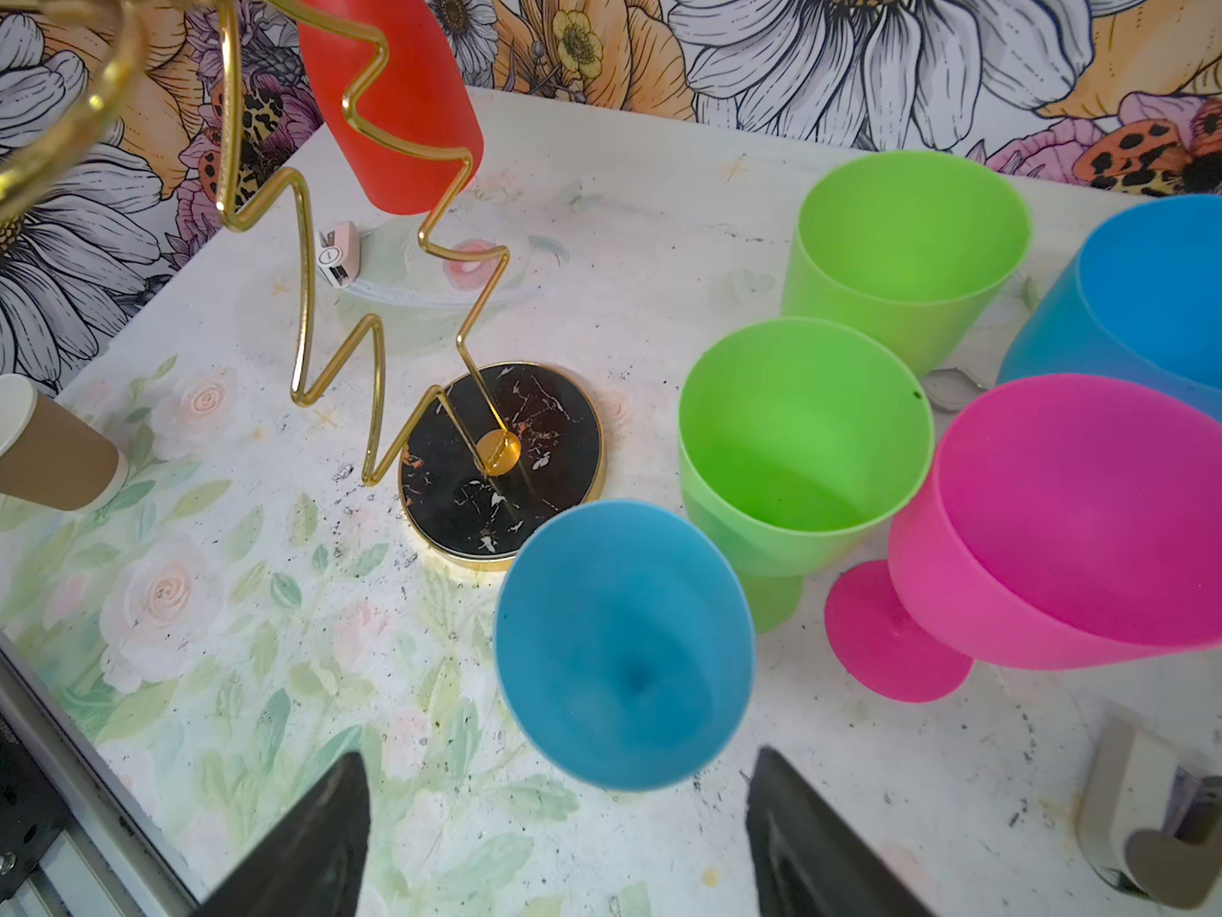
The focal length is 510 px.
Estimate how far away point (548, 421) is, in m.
0.376
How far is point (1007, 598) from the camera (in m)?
0.148
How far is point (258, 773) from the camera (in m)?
0.332
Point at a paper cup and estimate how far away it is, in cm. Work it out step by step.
Position in the image: (9, 444)
Endpoints: (18, 497), (42, 396)
Apparent size = sqrt((42 - 18)^2 + (497 - 396)^2) = 104 px
Actual size ≈ 7.6 cm
Distance = focal length * actual size / apparent size = 510 * 7.6 / 104 = 37.3 cm
